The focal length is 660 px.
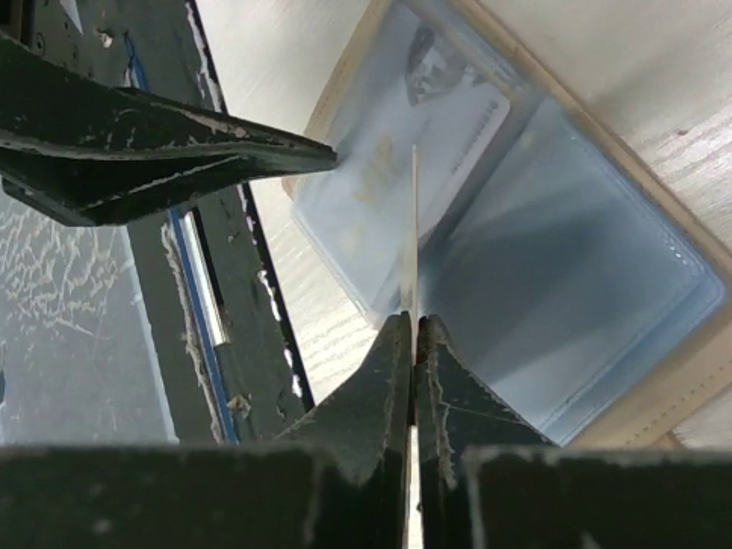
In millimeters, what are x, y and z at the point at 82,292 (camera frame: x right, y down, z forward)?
(-184, 11, 446)

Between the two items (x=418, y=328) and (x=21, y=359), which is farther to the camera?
(x=21, y=359)

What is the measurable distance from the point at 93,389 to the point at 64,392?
6.0 centimetres

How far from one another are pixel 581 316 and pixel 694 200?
0.130 feet

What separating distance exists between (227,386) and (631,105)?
0.728 ft

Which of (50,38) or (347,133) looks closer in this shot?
(50,38)

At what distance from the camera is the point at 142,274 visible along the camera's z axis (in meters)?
0.369

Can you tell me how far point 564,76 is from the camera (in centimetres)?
16.9

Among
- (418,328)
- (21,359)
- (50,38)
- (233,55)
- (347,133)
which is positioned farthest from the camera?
(21,359)

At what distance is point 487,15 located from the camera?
18.4 centimetres

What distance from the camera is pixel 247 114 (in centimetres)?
29.0

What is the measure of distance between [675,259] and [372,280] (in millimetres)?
101

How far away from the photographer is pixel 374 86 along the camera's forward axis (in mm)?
208

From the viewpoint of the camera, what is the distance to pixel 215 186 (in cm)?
22.0

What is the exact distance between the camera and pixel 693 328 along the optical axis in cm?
14.5

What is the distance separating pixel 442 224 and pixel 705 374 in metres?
0.084

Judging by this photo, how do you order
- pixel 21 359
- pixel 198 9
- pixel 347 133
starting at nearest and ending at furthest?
pixel 347 133
pixel 198 9
pixel 21 359

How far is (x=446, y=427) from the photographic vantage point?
0.083 m

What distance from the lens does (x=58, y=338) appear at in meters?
0.485

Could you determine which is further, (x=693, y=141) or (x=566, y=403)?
(x=566, y=403)

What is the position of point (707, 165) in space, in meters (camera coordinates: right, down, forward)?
(0.078, -0.025, 0.142)

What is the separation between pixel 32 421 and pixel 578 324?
19.92 inches

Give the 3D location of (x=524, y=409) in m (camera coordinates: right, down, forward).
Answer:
(0.044, 0.037, 0.178)
